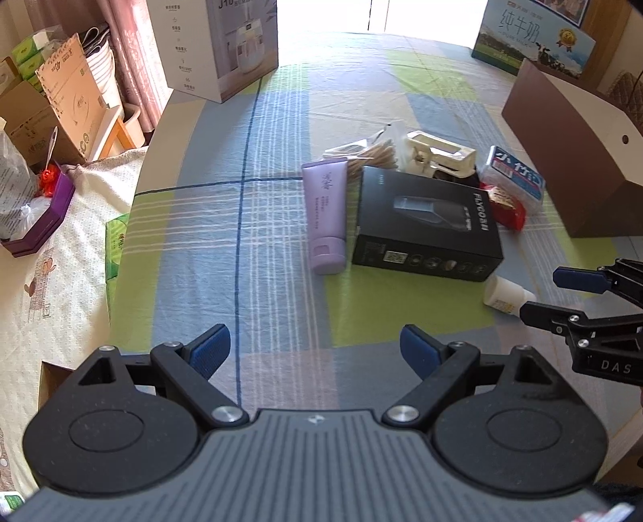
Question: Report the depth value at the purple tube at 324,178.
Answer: It's 26.4 cm away.

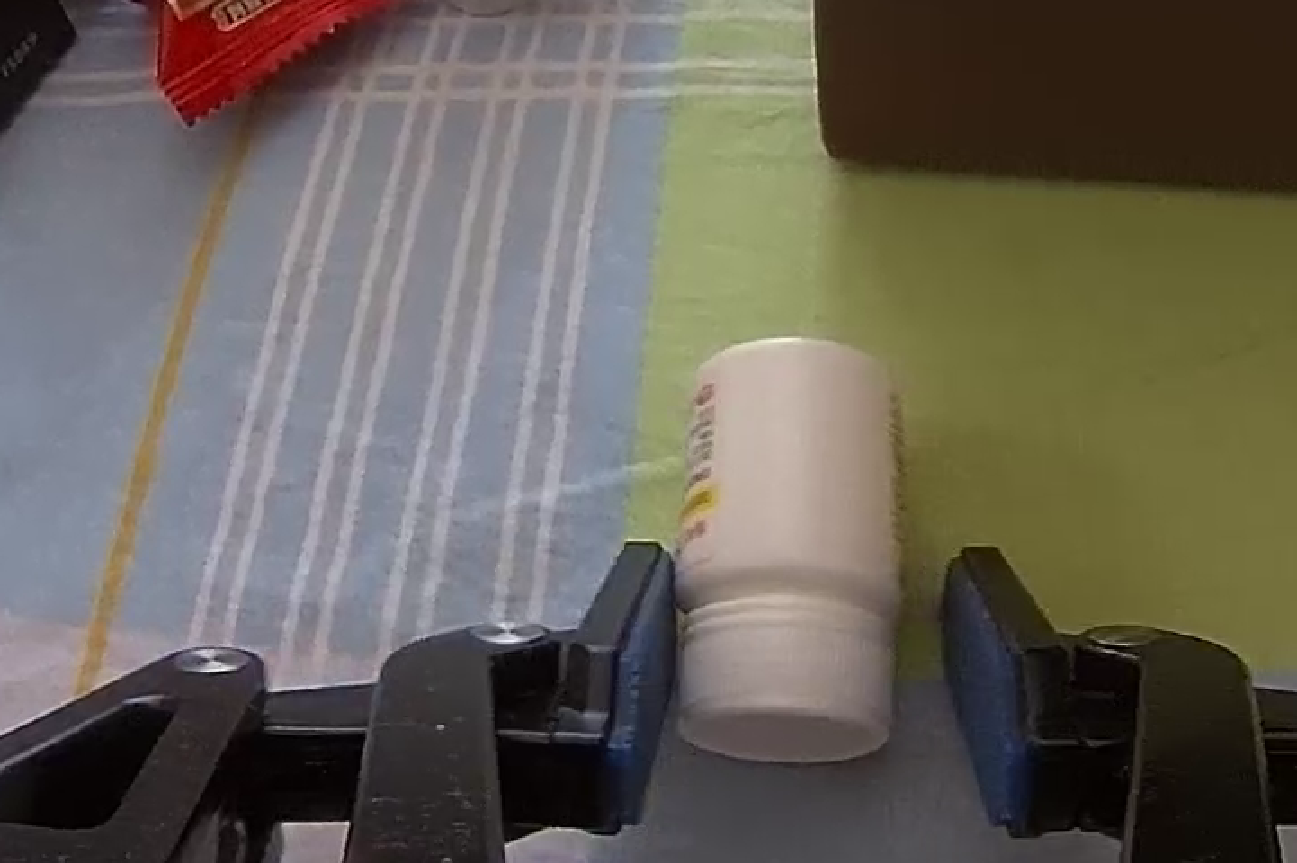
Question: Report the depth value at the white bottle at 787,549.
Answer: It's 13.1 cm away.

